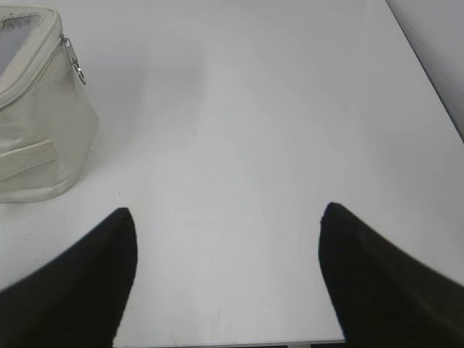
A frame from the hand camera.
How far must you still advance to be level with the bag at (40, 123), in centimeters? 18.6 cm
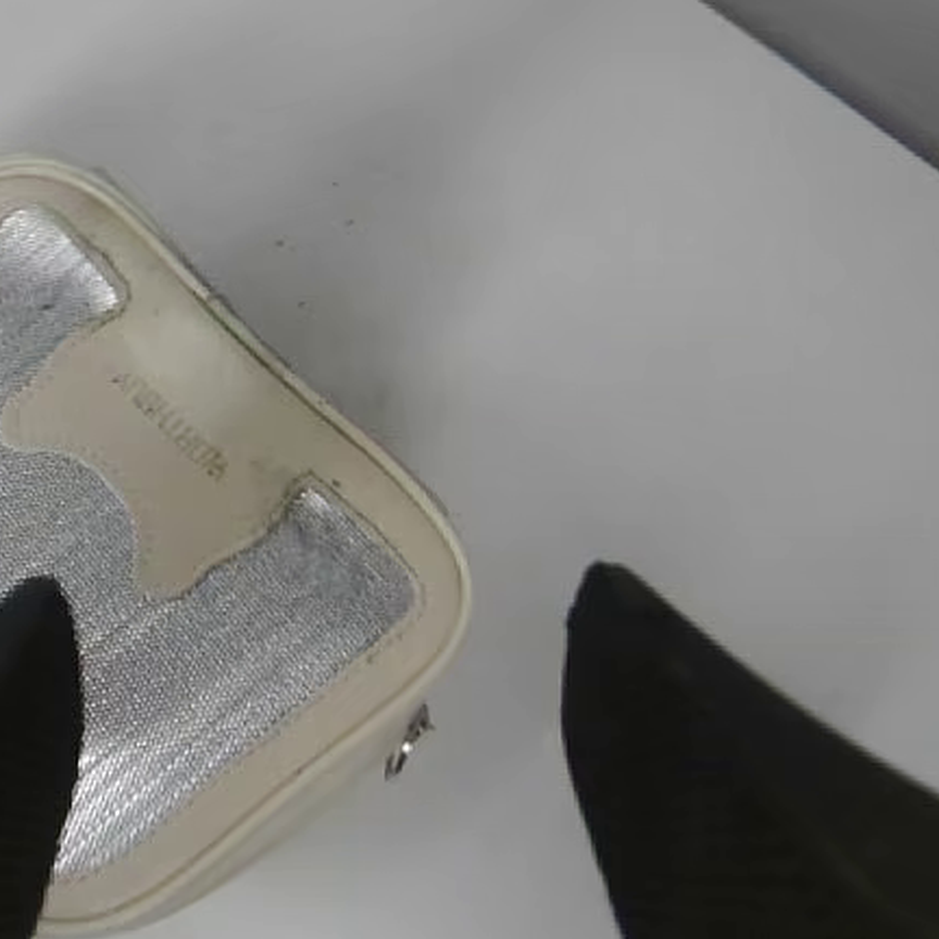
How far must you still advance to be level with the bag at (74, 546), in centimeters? 12.0 cm
